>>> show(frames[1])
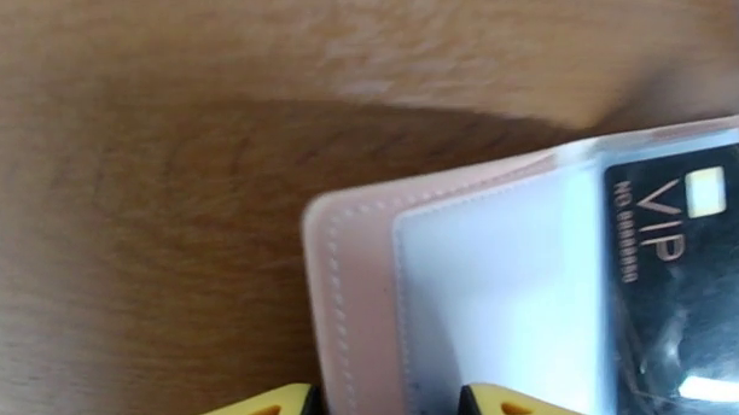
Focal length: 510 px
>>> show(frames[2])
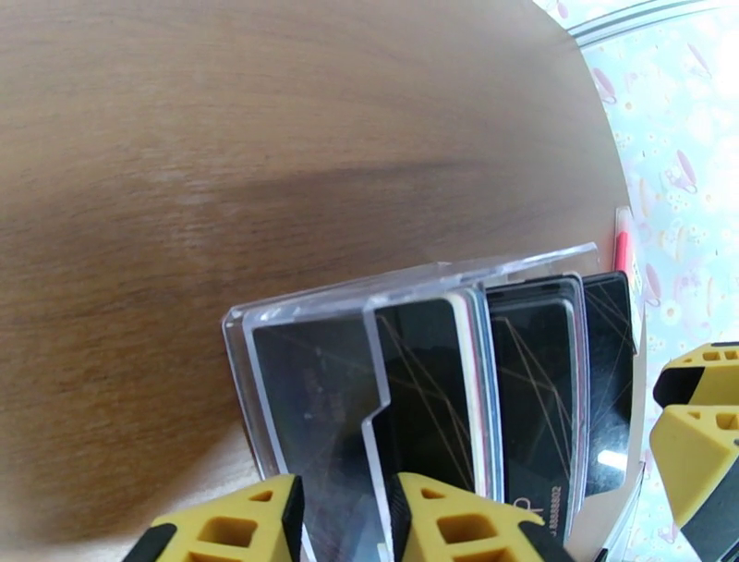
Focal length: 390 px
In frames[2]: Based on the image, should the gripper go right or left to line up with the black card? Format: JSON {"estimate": "right"}
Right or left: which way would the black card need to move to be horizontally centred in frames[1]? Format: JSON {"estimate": "left"}
